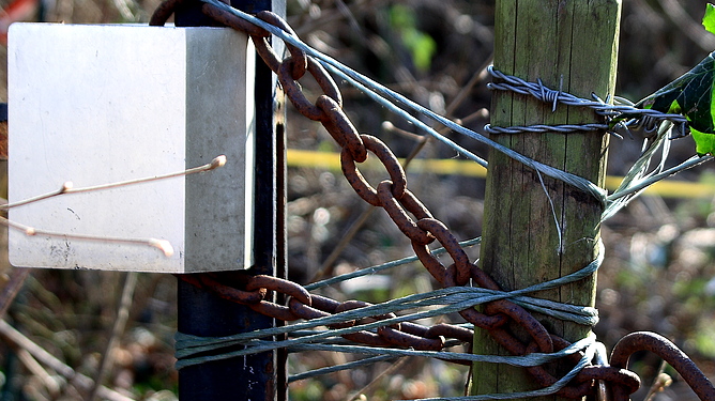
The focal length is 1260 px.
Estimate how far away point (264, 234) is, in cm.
78.6
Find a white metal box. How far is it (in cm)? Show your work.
Location: (132, 139)
Edges: (23, 24), (239, 267)
Size in pixels = √((239 - 23)² + (267 - 24)²) = 325 px
Actual size ≈ 19.3 cm
Distance from the camera = focal length · actual size / size in pixels = 1260 · 19.3 / 325 = 74.8 cm
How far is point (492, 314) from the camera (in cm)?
73.4
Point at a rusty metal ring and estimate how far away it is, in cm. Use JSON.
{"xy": [700, 391], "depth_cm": 70.6}
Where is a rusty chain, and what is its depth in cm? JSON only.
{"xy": [445, 275], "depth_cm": 73.6}
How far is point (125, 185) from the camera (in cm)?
73.0
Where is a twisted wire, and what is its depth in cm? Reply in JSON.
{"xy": [680, 121], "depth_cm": 72.6}
